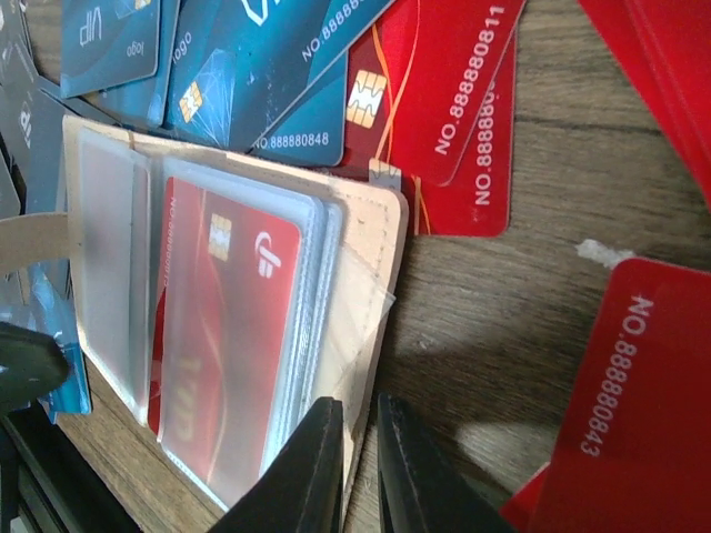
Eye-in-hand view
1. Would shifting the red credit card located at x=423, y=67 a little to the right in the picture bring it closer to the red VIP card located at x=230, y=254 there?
no
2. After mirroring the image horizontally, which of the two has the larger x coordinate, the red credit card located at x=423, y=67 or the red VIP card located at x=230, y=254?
the red VIP card
